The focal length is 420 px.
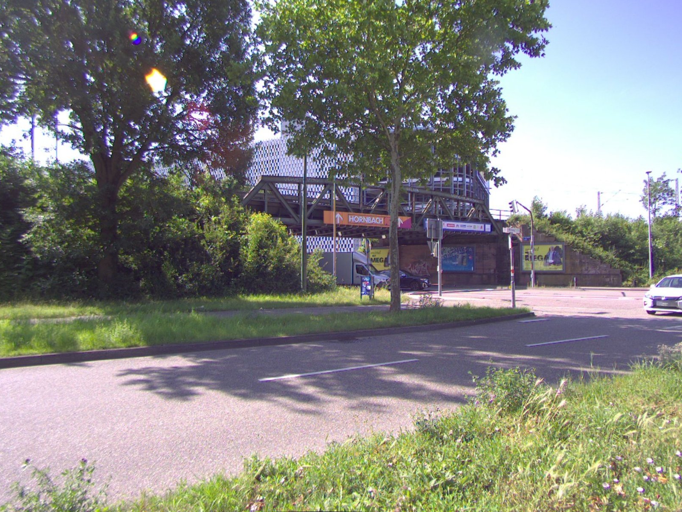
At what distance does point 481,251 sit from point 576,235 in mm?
9493

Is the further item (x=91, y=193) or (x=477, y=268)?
(x=477, y=268)

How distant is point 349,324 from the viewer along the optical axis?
35.4 ft

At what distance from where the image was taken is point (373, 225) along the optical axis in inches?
1450

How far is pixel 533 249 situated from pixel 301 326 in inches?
1517

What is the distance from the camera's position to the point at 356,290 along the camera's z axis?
22754 millimetres

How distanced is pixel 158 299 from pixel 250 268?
16.3 feet

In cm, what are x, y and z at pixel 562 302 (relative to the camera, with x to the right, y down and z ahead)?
(1068, 215, 2081)

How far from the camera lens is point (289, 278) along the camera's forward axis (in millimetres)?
22508

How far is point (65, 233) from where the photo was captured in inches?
647

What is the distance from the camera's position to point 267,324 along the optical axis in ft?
33.8

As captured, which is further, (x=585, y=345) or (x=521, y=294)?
(x=521, y=294)

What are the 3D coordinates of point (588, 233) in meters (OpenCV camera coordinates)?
(25.01, -2.17, 43.76)

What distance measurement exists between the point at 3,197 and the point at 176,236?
8.78 m

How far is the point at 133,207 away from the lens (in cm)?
1816

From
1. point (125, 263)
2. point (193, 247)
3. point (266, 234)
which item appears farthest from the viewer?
point (266, 234)

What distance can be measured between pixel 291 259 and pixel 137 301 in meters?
8.77

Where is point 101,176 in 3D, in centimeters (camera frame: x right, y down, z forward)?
(-1069, -343, 1828)

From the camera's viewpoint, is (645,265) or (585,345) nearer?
(585,345)

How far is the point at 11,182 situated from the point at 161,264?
8.45 m

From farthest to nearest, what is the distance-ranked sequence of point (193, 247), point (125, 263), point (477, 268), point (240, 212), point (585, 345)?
point (477, 268) → point (240, 212) → point (193, 247) → point (125, 263) → point (585, 345)

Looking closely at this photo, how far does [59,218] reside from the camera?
1657 cm

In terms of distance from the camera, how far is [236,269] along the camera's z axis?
22.1m
